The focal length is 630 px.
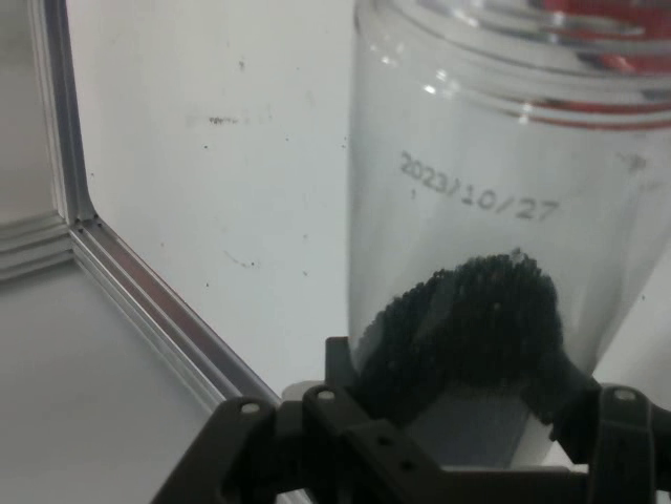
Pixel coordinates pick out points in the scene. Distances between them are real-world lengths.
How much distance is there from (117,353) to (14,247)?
0.251 metres

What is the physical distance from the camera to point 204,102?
49.0 centimetres

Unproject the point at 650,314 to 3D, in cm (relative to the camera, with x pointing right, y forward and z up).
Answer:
(13.2, 26.9, -2.6)

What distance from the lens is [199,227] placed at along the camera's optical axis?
0.561m

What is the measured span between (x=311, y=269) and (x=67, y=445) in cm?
44.0

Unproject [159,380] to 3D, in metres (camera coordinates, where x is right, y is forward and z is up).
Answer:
(-0.223, 0.809, -0.163)

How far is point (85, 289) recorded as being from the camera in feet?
3.092

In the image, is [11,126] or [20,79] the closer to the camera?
[11,126]

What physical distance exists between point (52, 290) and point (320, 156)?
2.209ft

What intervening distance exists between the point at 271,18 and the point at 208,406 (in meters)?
0.491

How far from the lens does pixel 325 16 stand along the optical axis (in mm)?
363

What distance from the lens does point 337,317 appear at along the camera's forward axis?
0.443 metres

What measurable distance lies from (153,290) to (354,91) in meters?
0.607

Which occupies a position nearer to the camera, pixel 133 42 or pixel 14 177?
pixel 133 42

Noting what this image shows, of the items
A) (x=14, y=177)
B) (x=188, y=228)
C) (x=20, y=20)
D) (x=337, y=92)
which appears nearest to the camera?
(x=337, y=92)

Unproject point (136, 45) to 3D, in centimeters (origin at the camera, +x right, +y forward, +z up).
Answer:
(-17.0, 54.8, 17.7)

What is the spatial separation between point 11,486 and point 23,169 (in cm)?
74.3

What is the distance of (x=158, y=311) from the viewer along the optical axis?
2.735ft

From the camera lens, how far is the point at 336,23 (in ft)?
1.176

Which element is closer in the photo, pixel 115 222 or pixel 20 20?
pixel 115 222

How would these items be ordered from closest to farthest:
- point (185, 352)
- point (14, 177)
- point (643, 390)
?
1. point (643, 390)
2. point (185, 352)
3. point (14, 177)

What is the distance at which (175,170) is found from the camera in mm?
563

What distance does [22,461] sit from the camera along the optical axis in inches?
27.27
